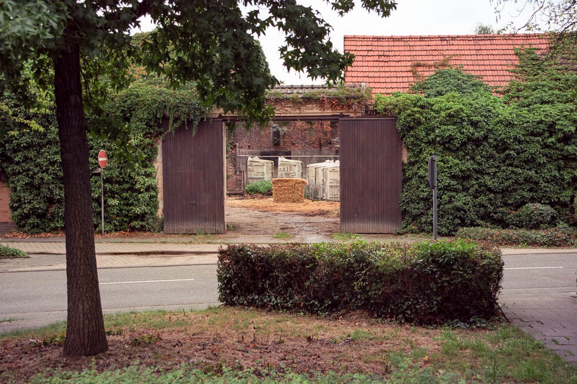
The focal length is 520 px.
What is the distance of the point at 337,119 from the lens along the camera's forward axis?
57.8ft

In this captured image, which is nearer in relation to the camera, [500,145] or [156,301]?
[156,301]

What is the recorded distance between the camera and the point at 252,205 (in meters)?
31.7

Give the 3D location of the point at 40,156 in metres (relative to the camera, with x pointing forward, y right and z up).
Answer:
(17.31, -8.25, 1.19)

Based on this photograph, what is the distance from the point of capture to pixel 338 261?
6.94 m

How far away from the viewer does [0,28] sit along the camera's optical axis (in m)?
3.21

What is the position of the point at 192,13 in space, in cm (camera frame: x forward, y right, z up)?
(536, -99, 184)

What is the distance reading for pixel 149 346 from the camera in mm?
5441

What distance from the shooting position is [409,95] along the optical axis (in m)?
17.2

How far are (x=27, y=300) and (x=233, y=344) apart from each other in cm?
539

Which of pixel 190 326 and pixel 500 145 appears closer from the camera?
pixel 190 326

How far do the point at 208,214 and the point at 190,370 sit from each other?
1331 cm

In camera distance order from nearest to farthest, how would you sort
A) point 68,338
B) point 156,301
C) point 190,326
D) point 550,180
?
point 68,338, point 190,326, point 156,301, point 550,180

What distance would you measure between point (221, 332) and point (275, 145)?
39.5 m

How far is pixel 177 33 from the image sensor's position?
19.7 ft

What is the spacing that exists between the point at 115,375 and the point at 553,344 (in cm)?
447

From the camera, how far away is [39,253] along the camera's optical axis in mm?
14344

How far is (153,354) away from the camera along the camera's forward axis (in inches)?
203

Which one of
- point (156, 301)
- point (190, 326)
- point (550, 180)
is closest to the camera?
point (190, 326)

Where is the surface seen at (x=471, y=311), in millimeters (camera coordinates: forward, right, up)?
(6555, 2307, -1509)

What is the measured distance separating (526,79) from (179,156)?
1270 cm

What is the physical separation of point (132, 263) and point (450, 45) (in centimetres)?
1515

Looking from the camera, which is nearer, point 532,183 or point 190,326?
point 190,326
